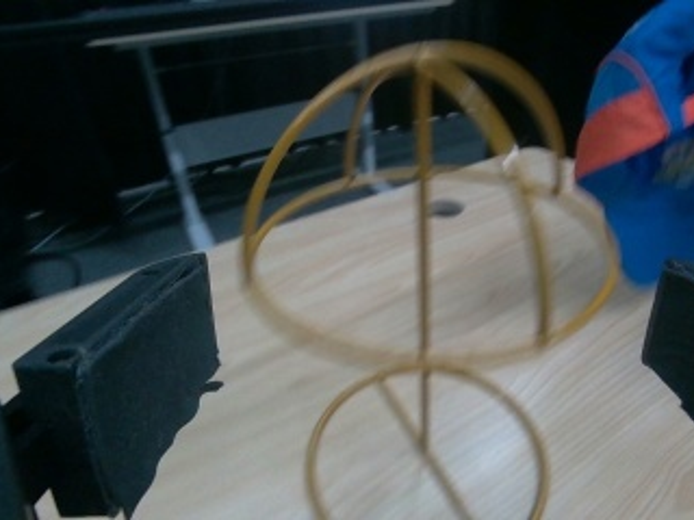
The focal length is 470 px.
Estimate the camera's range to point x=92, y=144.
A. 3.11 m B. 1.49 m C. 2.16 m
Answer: B.
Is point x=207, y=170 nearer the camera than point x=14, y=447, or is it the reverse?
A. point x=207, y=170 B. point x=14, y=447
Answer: B.
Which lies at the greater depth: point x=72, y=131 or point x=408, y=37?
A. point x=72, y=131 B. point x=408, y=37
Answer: B.
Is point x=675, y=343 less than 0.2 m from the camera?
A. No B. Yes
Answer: B.
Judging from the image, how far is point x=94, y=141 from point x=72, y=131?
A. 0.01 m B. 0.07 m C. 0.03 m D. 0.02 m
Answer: B.
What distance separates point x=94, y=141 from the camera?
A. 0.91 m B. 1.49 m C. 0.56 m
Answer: B.
